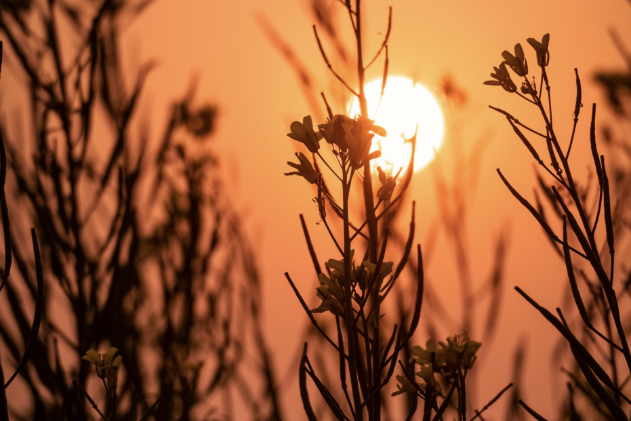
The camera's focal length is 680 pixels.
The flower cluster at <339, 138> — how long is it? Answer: roughly 1.7 inches
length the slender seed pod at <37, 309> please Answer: roughly 2.5 inches
